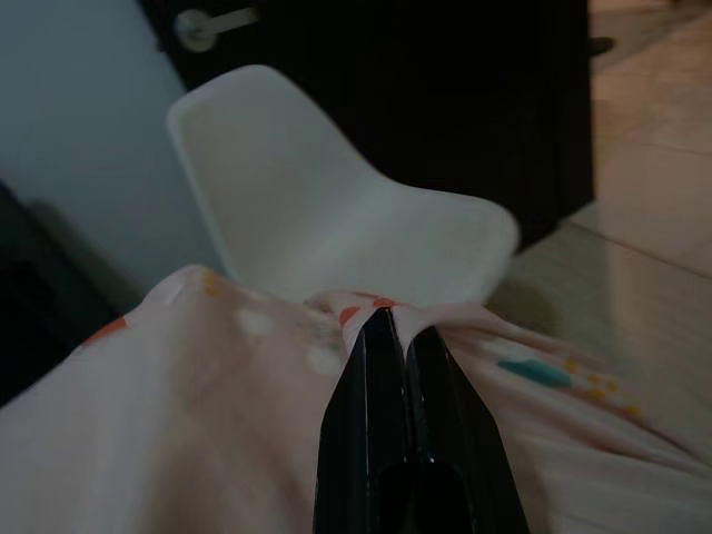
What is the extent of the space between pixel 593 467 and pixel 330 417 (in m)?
0.07

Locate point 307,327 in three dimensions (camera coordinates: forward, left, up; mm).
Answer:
(136, 15, -20)

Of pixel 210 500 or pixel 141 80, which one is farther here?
pixel 141 80

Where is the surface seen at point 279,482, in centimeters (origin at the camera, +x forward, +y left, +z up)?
(8.5, 1.5, -4.2)

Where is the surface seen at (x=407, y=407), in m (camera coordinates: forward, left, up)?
(0.074, -0.008, -0.024)

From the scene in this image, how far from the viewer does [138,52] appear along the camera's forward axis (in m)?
0.84

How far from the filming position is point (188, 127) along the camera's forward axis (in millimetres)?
793

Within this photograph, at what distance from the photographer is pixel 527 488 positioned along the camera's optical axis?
0.10 meters

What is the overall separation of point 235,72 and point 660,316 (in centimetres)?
97.9

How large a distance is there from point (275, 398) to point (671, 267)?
1.17 m

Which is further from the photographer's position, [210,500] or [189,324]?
[189,324]

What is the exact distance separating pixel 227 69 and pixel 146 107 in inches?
7.04

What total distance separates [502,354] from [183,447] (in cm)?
8.5

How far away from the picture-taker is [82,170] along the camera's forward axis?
2.869ft

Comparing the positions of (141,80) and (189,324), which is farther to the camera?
(141,80)

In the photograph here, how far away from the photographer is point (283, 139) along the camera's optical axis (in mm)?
871

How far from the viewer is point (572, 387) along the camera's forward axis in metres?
0.12

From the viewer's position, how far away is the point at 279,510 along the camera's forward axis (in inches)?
3.19

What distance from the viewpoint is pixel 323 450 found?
75 mm

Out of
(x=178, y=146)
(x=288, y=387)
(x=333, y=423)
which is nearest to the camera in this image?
(x=333, y=423)

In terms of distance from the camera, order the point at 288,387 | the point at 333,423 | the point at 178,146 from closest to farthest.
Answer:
the point at 333,423, the point at 288,387, the point at 178,146

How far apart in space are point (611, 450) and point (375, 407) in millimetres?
71

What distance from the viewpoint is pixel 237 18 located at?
81.7cm
